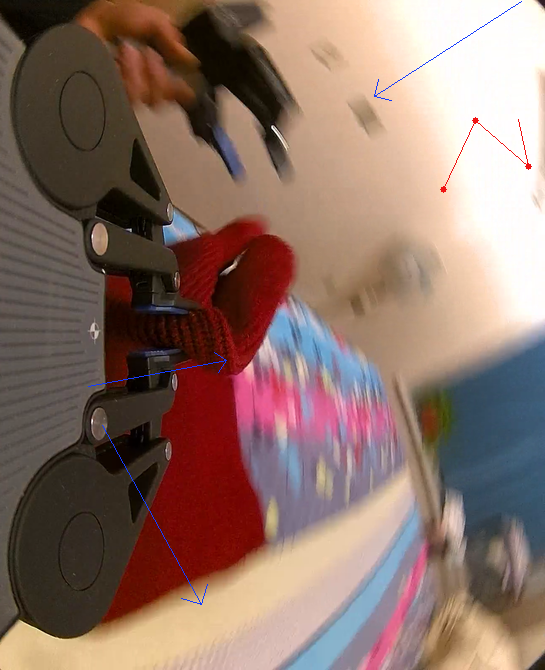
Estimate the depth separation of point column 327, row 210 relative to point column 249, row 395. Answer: 1.12 m
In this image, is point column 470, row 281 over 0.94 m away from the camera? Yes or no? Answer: yes
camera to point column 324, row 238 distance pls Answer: 1.86 m
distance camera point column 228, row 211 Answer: 1.54 m
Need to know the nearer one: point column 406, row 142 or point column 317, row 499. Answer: point column 317, row 499
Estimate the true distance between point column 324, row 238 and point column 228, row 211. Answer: 0.64 m
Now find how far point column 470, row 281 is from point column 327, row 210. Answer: 1.20 m
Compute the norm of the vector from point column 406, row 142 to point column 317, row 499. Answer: 1.64 m
